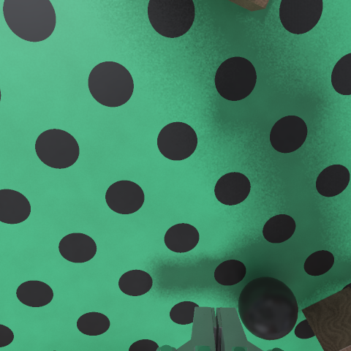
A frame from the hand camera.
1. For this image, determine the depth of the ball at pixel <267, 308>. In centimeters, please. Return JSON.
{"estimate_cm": 19.9}
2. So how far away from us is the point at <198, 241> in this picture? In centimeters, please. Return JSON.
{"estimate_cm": 21.5}
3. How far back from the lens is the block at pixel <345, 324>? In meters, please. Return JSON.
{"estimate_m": 0.222}
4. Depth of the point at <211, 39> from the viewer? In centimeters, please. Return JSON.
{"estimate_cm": 16.5}
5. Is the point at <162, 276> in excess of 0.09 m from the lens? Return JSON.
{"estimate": true}
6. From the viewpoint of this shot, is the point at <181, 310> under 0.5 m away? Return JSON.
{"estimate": true}
